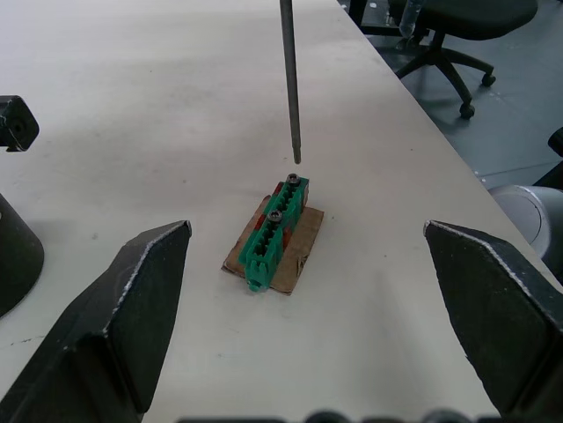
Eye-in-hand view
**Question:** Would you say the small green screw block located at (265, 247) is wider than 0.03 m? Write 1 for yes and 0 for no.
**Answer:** 0

